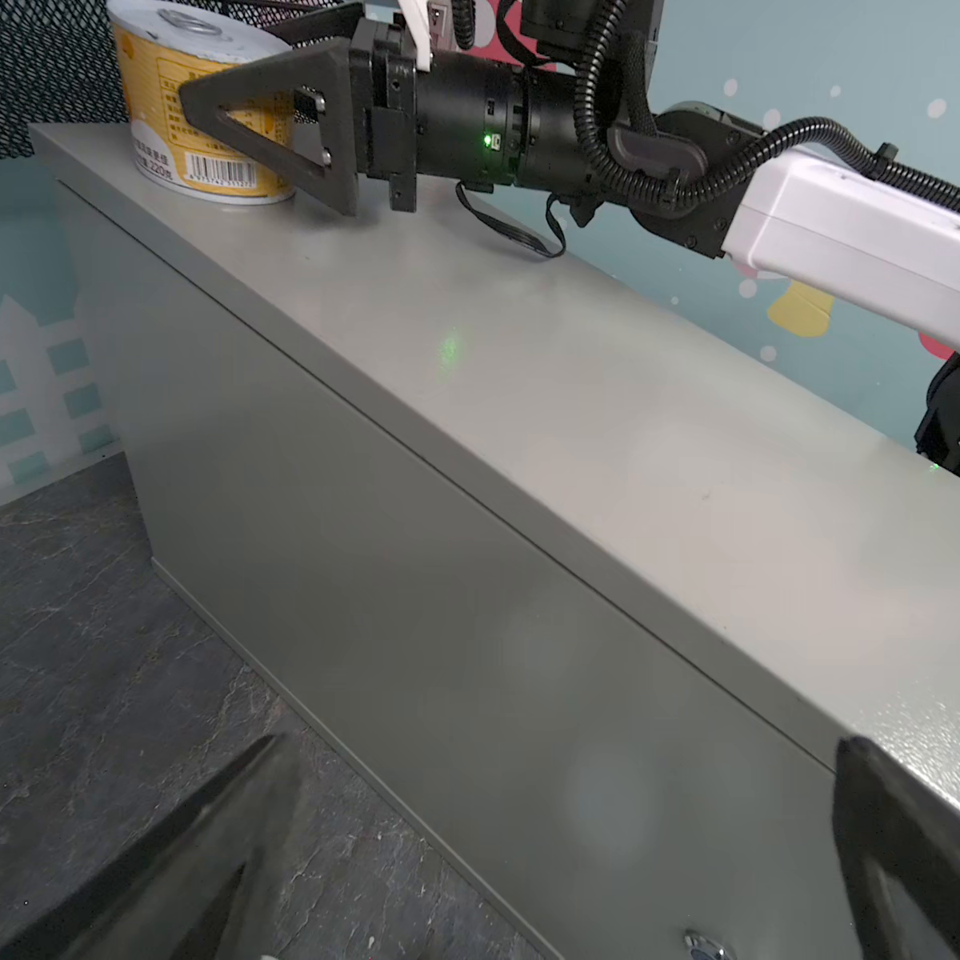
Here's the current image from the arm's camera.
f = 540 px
- What vertical offset, in the gripper frame, lies between the yellow can and the gripper's approach axis (inches)? Just the number. Positive means up.
= 5.4
- What is the distance between the camera and the yellow can (inches)? Just the number.
= 9.3
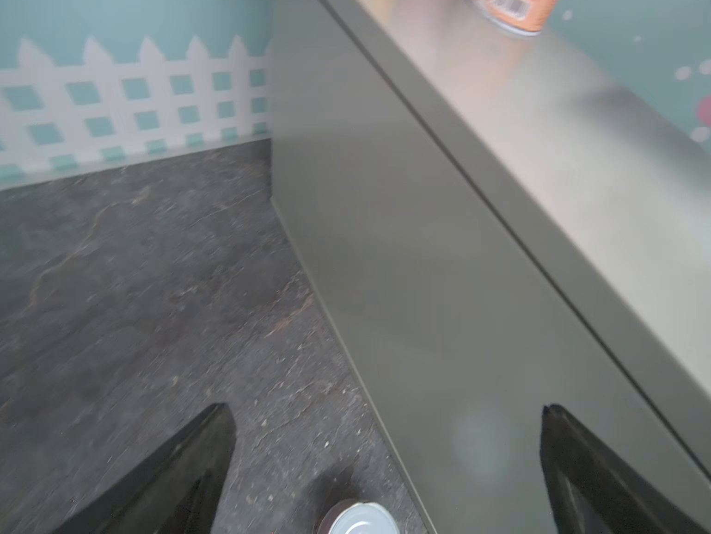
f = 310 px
- What vertical offset, in the gripper frame, lies between the orange can and the gripper's approach axis (inches)? Just the number. Positive means up.
= 5.4
- What is the distance between the camera and the orange can (inches)? Just the number.
= 9.4
